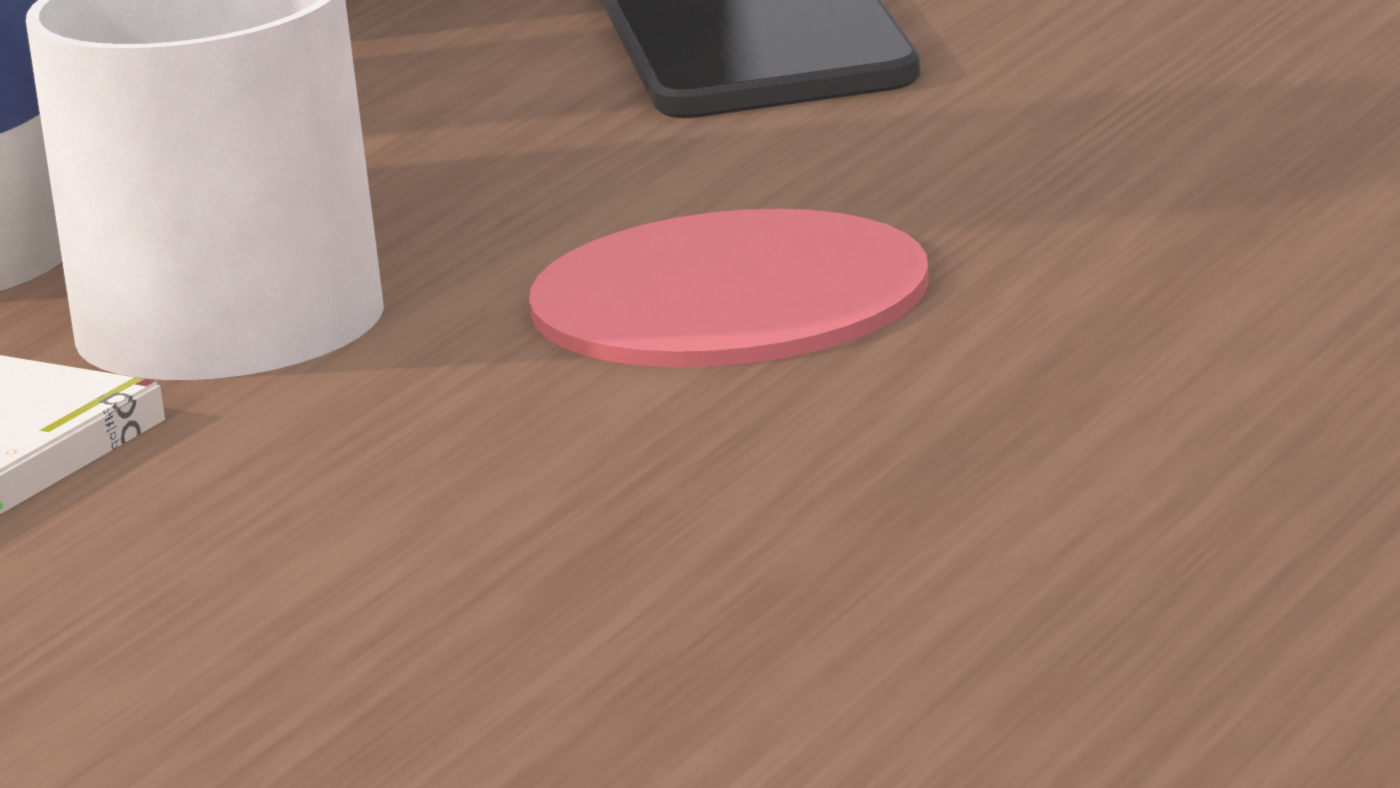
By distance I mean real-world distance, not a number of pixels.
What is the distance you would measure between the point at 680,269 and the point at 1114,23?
217mm

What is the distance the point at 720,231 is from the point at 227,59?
0.472 ft

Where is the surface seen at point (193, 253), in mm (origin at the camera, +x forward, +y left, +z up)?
(1101, 119, 33)

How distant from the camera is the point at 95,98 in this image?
3.583 feet

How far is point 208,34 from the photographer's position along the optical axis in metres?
1.157

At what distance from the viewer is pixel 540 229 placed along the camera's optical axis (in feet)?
3.904

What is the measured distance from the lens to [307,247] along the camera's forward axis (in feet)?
3.641

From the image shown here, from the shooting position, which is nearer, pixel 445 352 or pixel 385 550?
pixel 385 550

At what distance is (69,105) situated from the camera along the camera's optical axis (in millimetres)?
1099

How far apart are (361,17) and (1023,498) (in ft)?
1.429

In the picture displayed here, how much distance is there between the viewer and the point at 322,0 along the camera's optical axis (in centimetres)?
110.5

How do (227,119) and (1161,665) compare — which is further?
(227,119)

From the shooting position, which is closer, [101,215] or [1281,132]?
[101,215]

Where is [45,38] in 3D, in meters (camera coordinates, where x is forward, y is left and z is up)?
(1.098, 0.153, 0.083)

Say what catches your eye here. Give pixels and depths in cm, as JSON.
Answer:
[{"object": "coaster", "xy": [729, 288], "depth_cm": 112.5}]

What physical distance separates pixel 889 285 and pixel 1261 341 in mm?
96

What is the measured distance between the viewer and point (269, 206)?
1.101 metres

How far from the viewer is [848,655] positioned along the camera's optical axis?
93.5 centimetres
